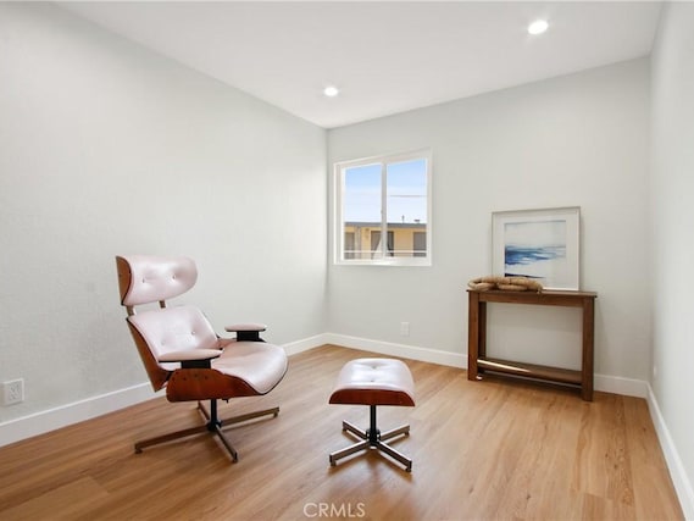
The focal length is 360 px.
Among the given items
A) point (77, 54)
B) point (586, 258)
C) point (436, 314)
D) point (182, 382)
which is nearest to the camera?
point (182, 382)

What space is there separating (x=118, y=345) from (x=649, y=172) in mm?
3926

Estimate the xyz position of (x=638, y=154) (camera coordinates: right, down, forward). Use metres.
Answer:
(2.15, -0.78, 2.56)

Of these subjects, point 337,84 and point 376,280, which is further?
point 376,280

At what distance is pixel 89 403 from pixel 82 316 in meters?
0.56

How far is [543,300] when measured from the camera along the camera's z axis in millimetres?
2658

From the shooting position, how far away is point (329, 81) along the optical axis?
3.08 meters

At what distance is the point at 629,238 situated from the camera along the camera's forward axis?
2.59 m

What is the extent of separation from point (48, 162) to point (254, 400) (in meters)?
2.00

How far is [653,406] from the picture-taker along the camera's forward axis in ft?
7.32

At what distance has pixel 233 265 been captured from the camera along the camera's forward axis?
3.27 metres

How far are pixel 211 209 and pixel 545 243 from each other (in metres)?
2.81

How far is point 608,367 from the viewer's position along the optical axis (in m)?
2.67

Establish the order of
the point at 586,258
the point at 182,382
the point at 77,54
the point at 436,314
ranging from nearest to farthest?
the point at 182,382, the point at 77,54, the point at 586,258, the point at 436,314

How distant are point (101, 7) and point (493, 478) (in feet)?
11.2

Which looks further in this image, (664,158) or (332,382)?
(332,382)

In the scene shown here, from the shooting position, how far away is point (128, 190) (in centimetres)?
259

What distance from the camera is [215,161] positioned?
10.2ft

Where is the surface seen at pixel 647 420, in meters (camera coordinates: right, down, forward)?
(1.90, 1.01, 2.20)

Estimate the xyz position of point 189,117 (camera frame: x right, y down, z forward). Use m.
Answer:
(-1.26, -1.15, 2.93)

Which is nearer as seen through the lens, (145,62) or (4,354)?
(4,354)

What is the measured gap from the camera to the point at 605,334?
8.78ft

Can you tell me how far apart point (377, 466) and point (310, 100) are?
3.11 m
